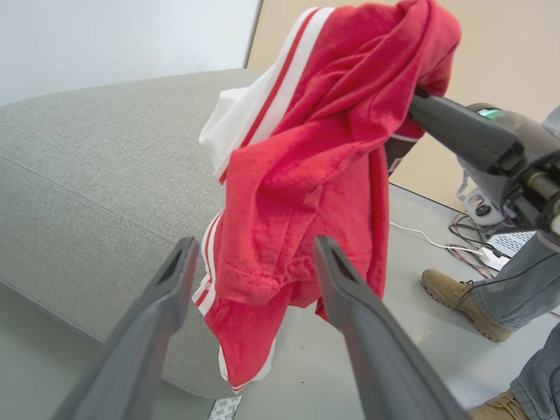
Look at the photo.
**Which is the far one, the clothing at (307, 164) or the light-grey seat at (80, 164)?**
The light-grey seat.

**What's the camera depth reading for the surface at (454, 175)?**
139.7 cm.

**The surface at (232, 30) closer than the surface at (225, 289)? Reply YES or NO.**
NO.

**How far is the surface at (507, 338) from where the picture was taken?**
82.1 cm.

**How much extra depth does the surface at (528, 36) have over the surface at (417, 58)?**
97.1 cm.

**Would you say the surface at (455, 114) sits under 8.3 cm away from the camera? Reply YES or NO.**
NO.

